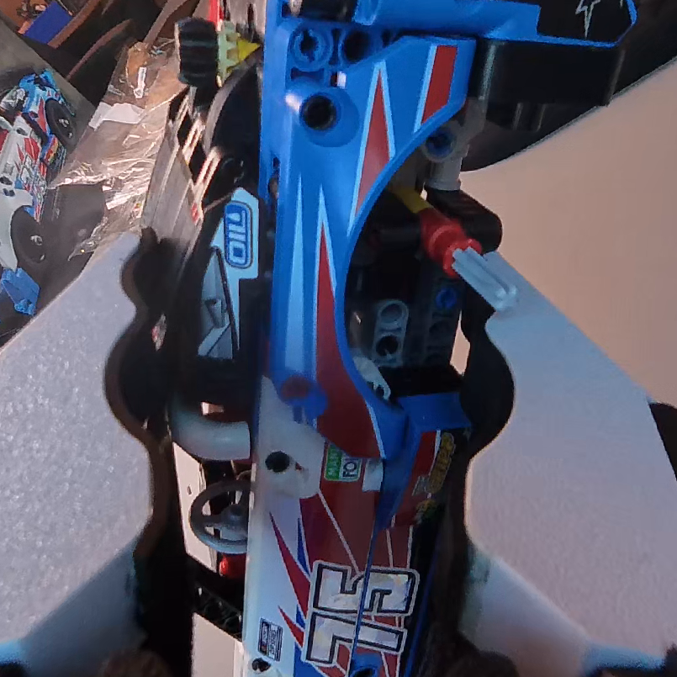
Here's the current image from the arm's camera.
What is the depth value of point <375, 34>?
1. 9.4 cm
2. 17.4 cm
1. 9.4 cm
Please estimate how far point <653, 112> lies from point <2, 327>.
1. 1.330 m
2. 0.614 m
2. 0.614 m
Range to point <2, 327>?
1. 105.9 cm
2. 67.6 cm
2. 67.6 cm
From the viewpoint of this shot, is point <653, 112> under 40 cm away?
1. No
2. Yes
2. Yes
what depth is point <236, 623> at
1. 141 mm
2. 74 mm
1. 141 mm
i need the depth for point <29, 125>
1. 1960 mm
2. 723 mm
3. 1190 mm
2. 723 mm
